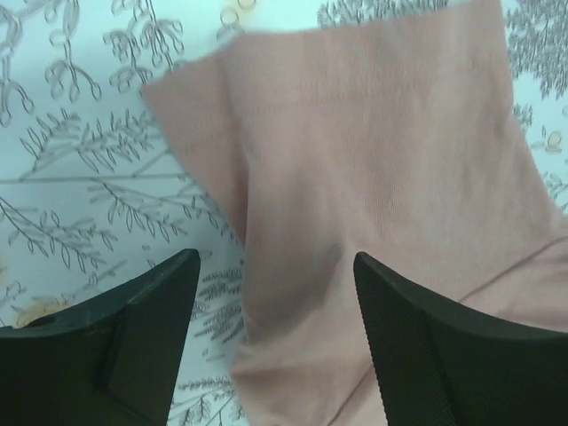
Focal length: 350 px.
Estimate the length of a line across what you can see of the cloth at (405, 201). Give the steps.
Physical size ≈ 15.0 cm
Edge pixels: (245, 250), (534, 163)
Apparent size = √((534 − 245)² + (250 − 163)²) = 302 px
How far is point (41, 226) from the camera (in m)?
0.14
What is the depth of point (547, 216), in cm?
18.6
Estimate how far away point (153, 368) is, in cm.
10.1
